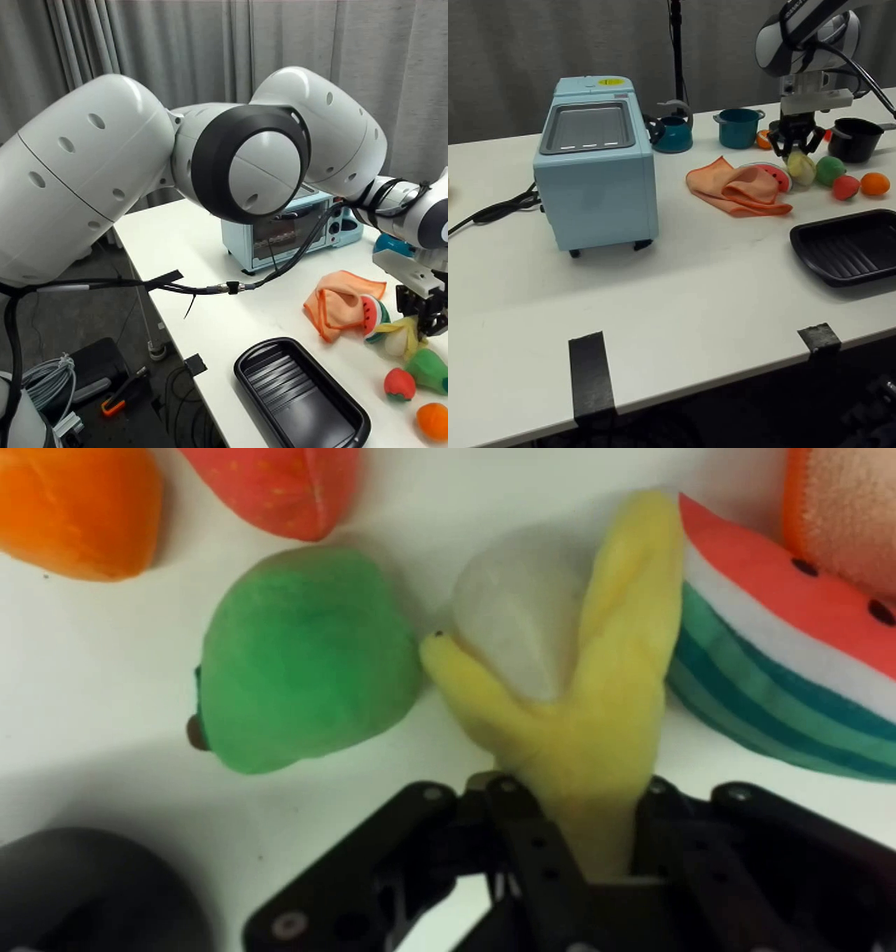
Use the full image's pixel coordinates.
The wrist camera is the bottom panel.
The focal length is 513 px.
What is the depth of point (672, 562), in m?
0.14
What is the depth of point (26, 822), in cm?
21.5
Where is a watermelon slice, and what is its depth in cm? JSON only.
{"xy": [791, 645], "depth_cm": 13.1}
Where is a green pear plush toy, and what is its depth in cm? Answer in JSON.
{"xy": [308, 658], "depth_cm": 13.3}
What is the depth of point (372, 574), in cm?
15.6
